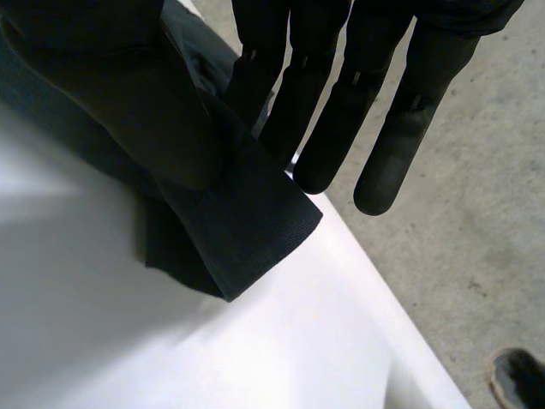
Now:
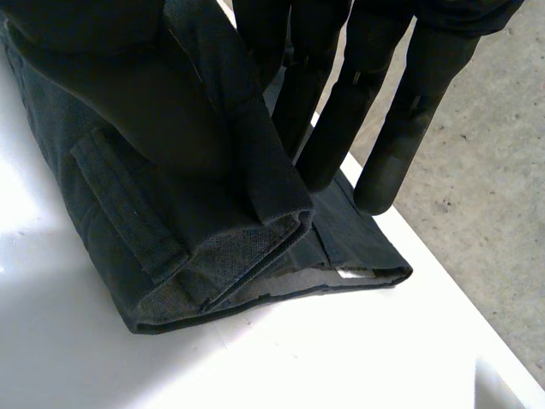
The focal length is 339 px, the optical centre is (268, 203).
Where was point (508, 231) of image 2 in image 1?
[435, 218]
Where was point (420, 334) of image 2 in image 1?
[323, 343]
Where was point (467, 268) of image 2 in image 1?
[391, 257]
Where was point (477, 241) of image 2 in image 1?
[403, 228]
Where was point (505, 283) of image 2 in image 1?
[427, 273]
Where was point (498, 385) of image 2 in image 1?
[411, 392]
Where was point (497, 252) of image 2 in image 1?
[422, 240]
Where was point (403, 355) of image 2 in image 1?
[292, 378]
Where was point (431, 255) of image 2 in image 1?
[355, 242]
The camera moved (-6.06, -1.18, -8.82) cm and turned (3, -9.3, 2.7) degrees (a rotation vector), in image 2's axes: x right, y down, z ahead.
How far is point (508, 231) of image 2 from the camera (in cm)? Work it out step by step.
Match in image 1: (435, 218)
Lens distortion: small
Corrected for the turn = (435, 218) rotated by (-3, 9.3, -2.7) degrees = (512, 228)
Shift in x = 512 - 508 = 4 px, too small to triangulate
Estimated depth ~ 54.7 cm
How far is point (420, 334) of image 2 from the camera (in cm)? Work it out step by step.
Match in image 1: (323, 343)
Lens distortion: small
Corrected for the turn = (323, 343) rotated by (-3, 9.3, -2.7) degrees = (391, 367)
Shift in y = 367 - 334 = 33 px
Pixels from centre = 367 - 203 = 164 px
Depth = (focal length * move down - pixels from centre * move ahead) / shift = (339 * (-1.18) - 164 * (-8.82)) / 33 = (-400.02 - (-1446.48)) / 33 = 1046.46 / 33 = 31.7 cm
